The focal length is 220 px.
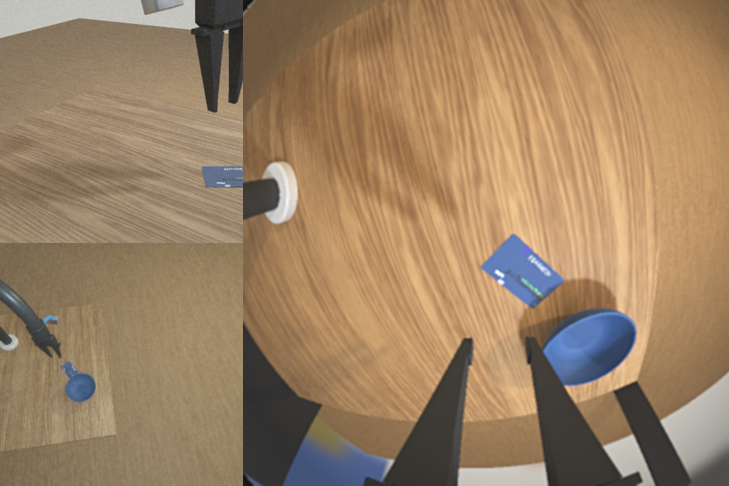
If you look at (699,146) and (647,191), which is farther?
(699,146)

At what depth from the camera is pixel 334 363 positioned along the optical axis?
323 millimetres

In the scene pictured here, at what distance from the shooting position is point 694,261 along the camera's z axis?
44.56 inches

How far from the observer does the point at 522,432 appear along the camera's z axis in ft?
6.07

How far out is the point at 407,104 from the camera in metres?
0.19

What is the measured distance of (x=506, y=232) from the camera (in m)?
0.23

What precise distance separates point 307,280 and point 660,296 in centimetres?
190.2

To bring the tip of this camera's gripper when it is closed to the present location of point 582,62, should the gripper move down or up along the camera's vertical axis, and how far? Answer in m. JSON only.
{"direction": "up", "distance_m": 0.268}

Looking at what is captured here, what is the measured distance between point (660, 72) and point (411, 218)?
66.61 inches

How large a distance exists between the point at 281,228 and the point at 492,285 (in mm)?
345

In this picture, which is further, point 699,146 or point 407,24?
point 699,146

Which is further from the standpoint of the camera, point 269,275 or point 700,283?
point 700,283

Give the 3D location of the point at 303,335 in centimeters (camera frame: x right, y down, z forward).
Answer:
(-38.4, 18.9, 30.7)

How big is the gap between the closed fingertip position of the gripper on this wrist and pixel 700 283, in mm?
2154

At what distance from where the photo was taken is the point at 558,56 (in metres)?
0.16

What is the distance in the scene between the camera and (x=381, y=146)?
203 mm

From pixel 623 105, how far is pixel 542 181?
13.9 cm

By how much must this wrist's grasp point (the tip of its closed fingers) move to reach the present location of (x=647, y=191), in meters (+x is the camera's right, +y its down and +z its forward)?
(0.185, -0.129, 0.072)

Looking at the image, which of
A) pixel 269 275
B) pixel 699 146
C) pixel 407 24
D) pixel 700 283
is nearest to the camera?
pixel 407 24

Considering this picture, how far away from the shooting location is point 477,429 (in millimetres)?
1834

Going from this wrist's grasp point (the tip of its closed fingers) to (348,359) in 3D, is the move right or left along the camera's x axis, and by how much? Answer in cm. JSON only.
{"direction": "left", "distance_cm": 27.1}

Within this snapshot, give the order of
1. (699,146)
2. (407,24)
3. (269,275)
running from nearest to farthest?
(407,24) → (269,275) → (699,146)

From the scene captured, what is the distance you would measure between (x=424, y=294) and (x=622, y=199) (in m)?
0.26

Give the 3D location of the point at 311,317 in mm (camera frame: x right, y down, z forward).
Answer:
(-318, 134, 287)

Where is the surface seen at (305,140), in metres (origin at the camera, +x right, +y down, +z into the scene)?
(-0.248, -0.135, 0.199)

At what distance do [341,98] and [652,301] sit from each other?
51.2cm

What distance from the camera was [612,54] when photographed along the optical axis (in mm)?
155
